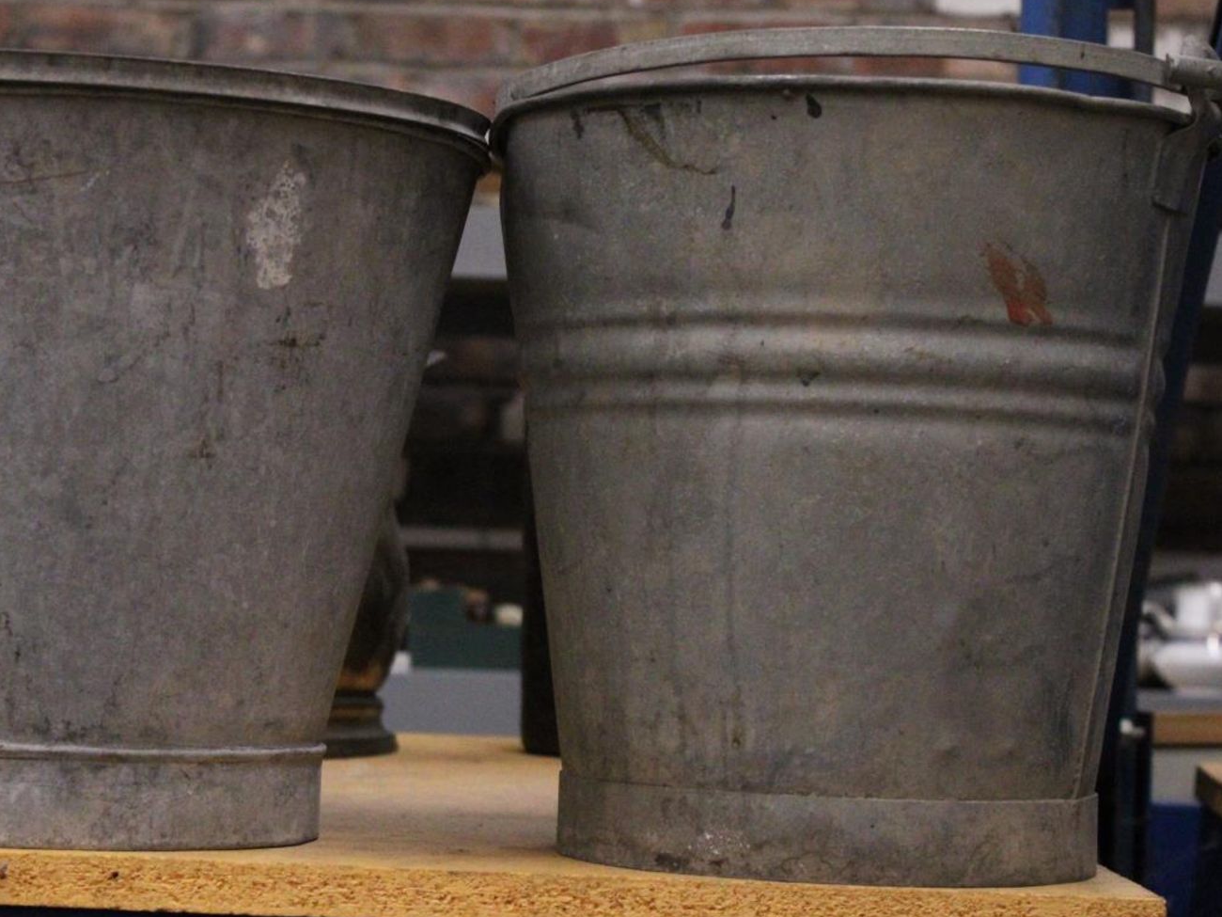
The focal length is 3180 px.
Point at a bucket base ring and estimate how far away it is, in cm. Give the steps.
Pixel: (826, 835)
Endpoints: (559, 821), (1093, 849)
Apparent span = sqrt((1093 - 559)**2 + (849 - 821)**2) = 535 px
True span ~ 20.4 cm
Depth = focal length * true span / apparent span = 3180 * 20.4 / 535 = 121.3 cm
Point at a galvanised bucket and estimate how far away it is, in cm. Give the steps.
Pixel: (839, 440)
Endpoints: (818, 873), (868, 28)
Apparent span = sqrt((868 - 818)**2 + (873 - 28)**2) = 846 px
True span ~ 32.3 cm
Depth = focal length * true span / apparent span = 3180 * 32.3 / 846 = 121.4 cm
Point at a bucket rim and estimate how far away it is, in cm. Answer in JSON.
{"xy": [99, 79], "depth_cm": 120.2}
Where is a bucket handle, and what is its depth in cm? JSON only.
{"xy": [931, 43], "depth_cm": 120.4}
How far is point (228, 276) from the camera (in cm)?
121.9
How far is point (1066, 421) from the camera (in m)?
1.221
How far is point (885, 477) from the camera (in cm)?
120.3
